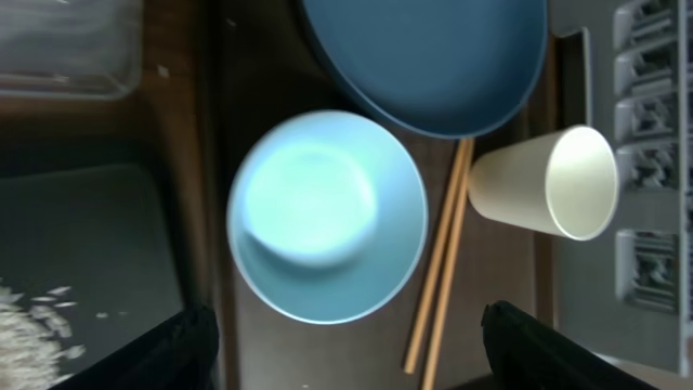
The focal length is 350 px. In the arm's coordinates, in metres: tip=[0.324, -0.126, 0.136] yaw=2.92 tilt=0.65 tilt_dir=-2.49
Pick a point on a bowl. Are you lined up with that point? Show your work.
Bowl: at (328, 211)
Spot straight below the gripper: (255, 256)
Offset right in the picture ≈ 0.052 m
Offset up in the picture ≈ 0.027 m
Picture right, in the arm's axes = (cos(yaw), sin(yaw)) = (cos(2.92), sin(2.92)) = (-0.976, 0.220)
Picture up, in the arm's axes = (-sin(yaw), cos(yaw)) = (-0.220, -0.976)
Move = offset right × picture right + offset up × picture up = 0.052 × (-0.976, 0.220) + 0.027 × (-0.220, -0.976) = (-0.057, -0.015) m
Goal = tip + move = (0.324, -0.126) + (-0.057, -0.015) = (0.267, -0.141) m
Length of the move = √((-0.057)² + (-0.015)²) = 0.059 m
Lined up (within 0.02 m)? 0.059 ≥ 0.02, so no
